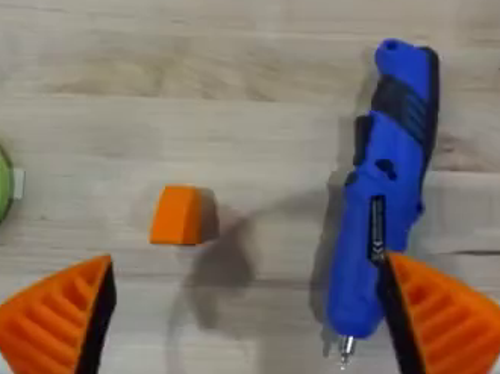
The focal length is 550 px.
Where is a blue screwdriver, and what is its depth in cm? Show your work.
Location: (399, 126)
Edges: (358, 338), (411, 46)
Size in pixels = √((411 − 358)² + (338 − 46)²) = 297 px
Real size ≈ 19.9 cm
Distance from the camera = focal length × real size / size in pixels = 550 × 19.9 / 297 = 36.9 cm
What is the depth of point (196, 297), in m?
0.410
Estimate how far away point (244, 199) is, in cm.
40.9
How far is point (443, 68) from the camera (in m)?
0.406
